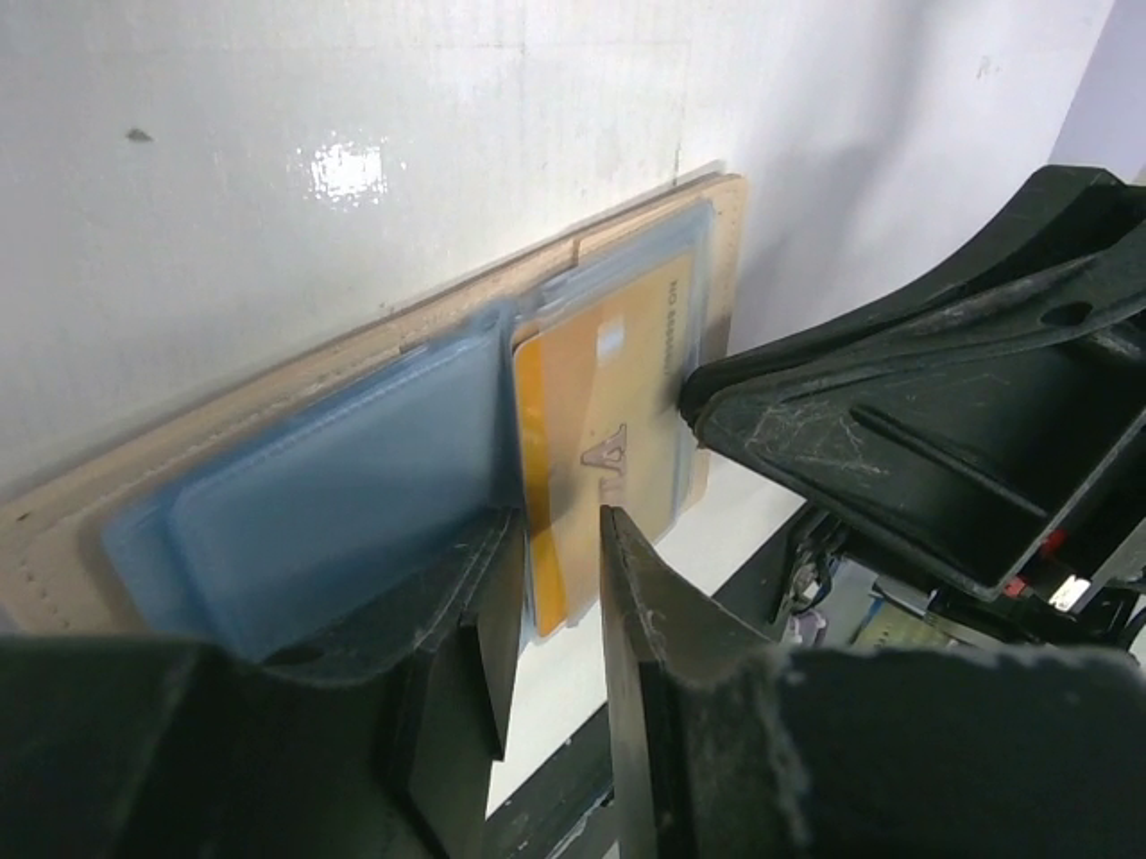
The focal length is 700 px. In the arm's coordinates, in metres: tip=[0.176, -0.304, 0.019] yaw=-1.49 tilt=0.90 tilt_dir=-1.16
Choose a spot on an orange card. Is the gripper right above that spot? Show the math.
Orange card: at (606, 416)
Where the gripper would land: (539, 500)
Gap right in the image ≈ 0.021 m
Gap up in the image ≈ 0.011 m
Image right, in the arm's axes = (cos(yaw), sin(yaw)) = (cos(-1.49), sin(-1.49)) = (0.081, -0.997)
Image up, in the arm's axes = (-sin(yaw), cos(yaw)) = (0.997, 0.081)
Move = gap right × image right + gap up × image up = 0.021 × (0.081, -0.997) + 0.011 × (0.997, 0.081) = (0.013, -0.020) m
Goal = tip + move = (0.176, -0.304) + (0.013, -0.020) = (0.189, -0.324) m
Distance to move = √(0.013² + (-0.020)²) = 0.024 m
Lined up (within 0.02 m)? 0.024 ≥ 0.02, so no
